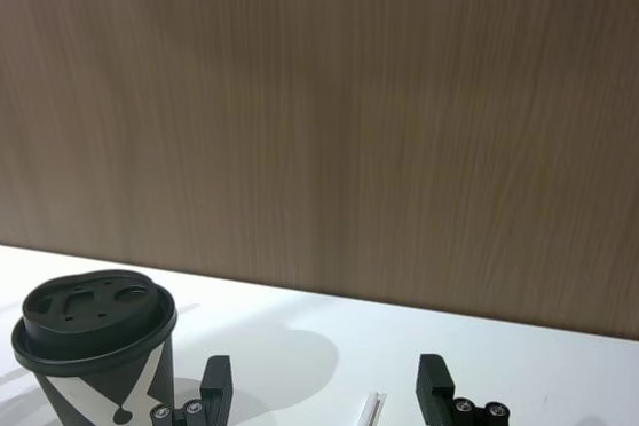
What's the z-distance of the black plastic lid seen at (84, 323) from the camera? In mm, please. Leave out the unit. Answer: 237
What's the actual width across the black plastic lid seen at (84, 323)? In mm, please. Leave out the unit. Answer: 89
